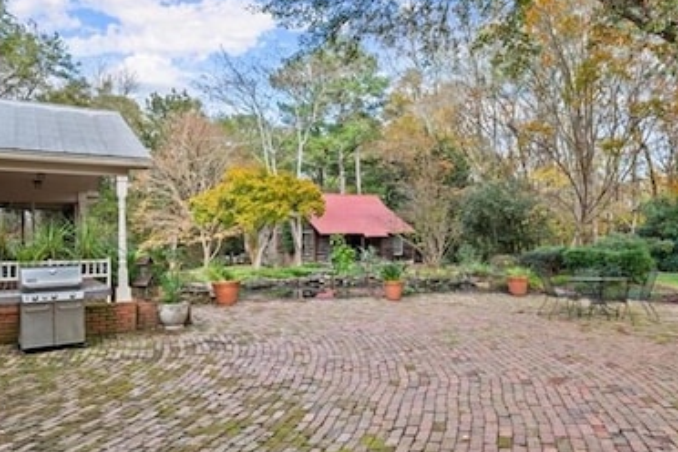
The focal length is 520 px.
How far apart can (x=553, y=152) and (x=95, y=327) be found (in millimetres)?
13558

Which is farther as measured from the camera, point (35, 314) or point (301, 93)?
point (301, 93)

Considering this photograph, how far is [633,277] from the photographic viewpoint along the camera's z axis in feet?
38.3

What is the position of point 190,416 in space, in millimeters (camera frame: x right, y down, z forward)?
(-1168, 1551, 4379)

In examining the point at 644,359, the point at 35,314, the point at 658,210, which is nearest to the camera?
the point at 644,359

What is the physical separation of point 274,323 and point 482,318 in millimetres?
3476

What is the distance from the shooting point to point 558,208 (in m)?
16.9

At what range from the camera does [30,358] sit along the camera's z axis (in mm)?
6616

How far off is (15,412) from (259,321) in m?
4.39

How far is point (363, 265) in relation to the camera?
13.0 meters

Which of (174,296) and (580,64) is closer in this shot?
(174,296)

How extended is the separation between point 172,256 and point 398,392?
777cm

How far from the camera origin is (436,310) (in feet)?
31.5

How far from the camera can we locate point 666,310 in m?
8.95

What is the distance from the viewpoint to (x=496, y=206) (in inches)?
594

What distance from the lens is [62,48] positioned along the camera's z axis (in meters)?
22.7

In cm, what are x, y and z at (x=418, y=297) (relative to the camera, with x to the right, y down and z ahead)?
(184, 163, 1152)

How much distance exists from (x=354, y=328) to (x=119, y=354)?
3157 millimetres

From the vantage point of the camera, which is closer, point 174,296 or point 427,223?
point 174,296

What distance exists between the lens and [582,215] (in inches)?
597

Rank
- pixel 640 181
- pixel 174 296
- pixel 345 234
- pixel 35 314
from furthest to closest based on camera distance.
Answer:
pixel 345 234
pixel 640 181
pixel 174 296
pixel 35 314

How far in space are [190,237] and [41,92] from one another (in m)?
8.85

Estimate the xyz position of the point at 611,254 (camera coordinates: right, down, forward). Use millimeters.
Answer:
(6877, 710, 12191)
